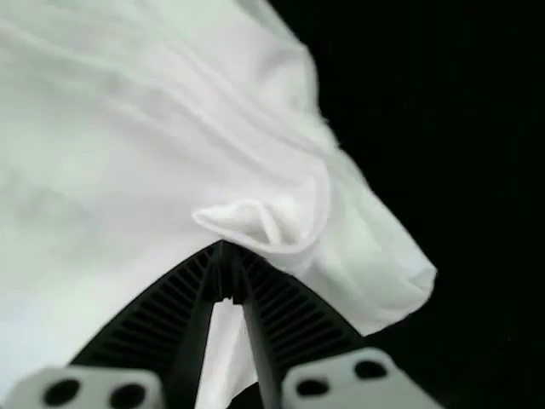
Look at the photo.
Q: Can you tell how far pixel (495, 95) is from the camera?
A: 108 millimetres from the camera.
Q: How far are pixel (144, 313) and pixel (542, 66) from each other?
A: About 127 millimetres.
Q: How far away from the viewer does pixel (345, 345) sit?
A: I'd say 100 millimetres.
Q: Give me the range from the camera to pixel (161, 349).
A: 96 millimetres, roughly.
